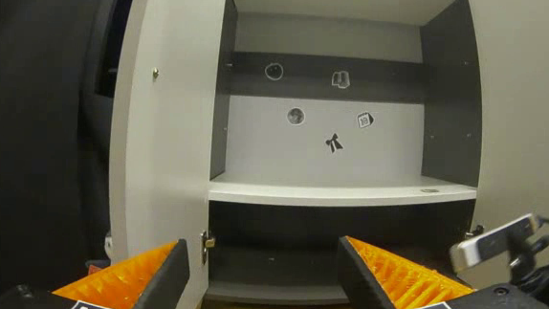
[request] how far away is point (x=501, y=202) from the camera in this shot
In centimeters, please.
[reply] 43.8
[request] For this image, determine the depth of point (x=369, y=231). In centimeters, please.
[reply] 72.7
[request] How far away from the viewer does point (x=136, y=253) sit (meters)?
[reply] 0.219
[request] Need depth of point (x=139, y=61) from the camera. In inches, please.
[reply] 8.1
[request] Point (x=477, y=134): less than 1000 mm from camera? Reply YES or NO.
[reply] YES
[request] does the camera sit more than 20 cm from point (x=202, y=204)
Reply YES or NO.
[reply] YES
